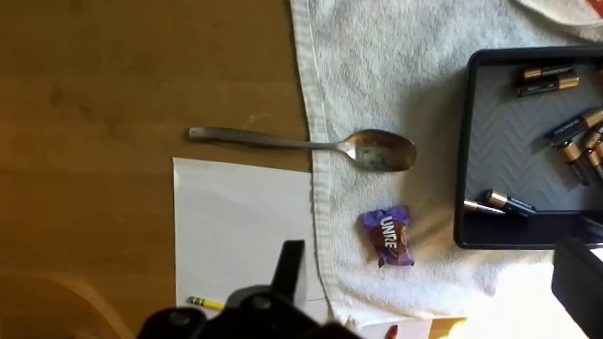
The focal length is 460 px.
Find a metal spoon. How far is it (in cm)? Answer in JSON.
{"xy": [381, 151], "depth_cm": 41.6}
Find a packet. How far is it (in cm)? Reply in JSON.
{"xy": [390, 236], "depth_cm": 43.7}
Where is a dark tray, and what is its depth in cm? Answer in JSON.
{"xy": [464, 151], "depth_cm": 37.5}
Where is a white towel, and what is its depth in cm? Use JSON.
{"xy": [381, 62], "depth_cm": 39.6}
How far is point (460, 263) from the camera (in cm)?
47.0
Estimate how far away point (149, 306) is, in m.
0.503
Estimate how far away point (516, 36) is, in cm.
38.1
